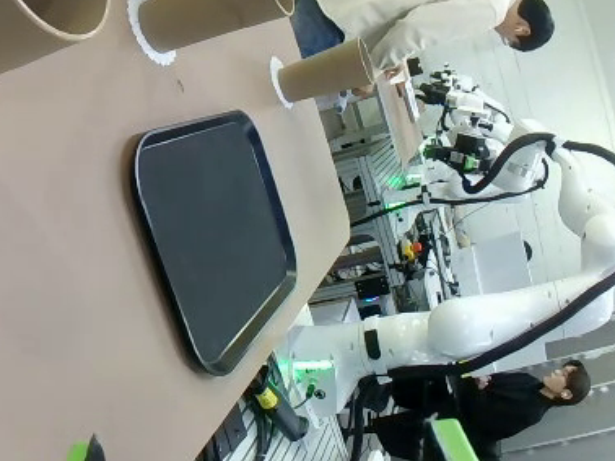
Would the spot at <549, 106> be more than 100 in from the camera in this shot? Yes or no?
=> Yes.
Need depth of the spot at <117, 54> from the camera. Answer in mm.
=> 577
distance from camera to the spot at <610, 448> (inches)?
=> 133.3
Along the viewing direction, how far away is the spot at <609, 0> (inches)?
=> 152.6
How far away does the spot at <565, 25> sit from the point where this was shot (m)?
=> 4.286
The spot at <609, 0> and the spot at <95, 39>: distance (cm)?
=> 446.3
